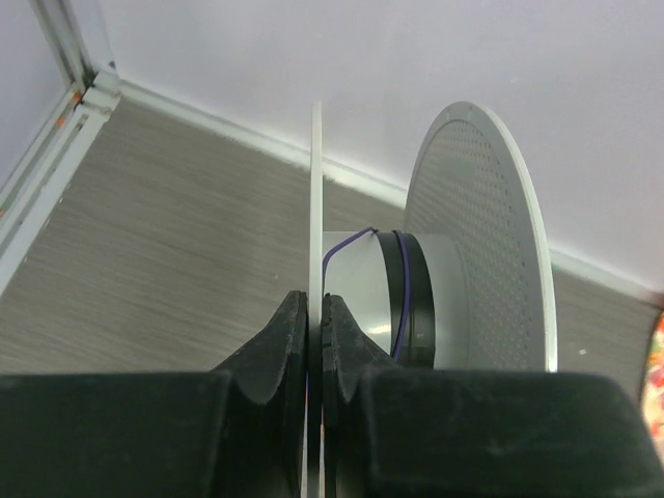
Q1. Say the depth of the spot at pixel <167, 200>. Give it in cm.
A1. Somewhere near 55.3 cm.

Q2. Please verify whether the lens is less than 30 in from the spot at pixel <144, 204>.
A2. yes

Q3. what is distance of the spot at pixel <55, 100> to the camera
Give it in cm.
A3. Its depth is about 57.9 cm.

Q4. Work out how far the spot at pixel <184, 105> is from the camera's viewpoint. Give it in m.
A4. That's 0.605 m.

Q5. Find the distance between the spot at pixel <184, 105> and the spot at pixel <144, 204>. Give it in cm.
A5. Around 15.7 cm, point to point.

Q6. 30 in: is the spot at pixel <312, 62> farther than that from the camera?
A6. no

